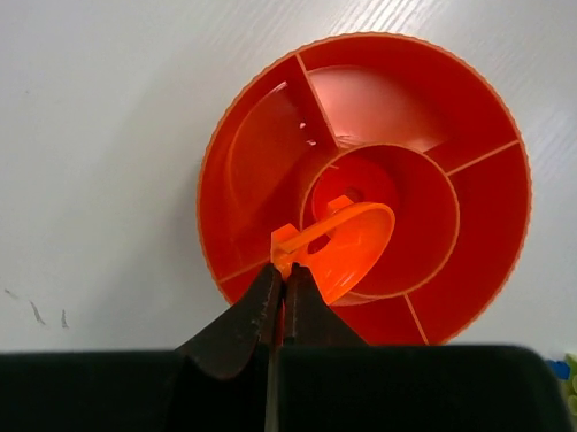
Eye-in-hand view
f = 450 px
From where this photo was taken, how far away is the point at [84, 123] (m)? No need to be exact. 0.28 m.
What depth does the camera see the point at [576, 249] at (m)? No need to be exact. 0.30 m.
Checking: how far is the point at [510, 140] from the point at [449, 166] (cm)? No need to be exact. 3 cm.
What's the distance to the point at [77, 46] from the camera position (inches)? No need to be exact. 11 in.
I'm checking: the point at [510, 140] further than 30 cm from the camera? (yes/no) No.
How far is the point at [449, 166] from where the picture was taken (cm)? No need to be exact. 20 cm.
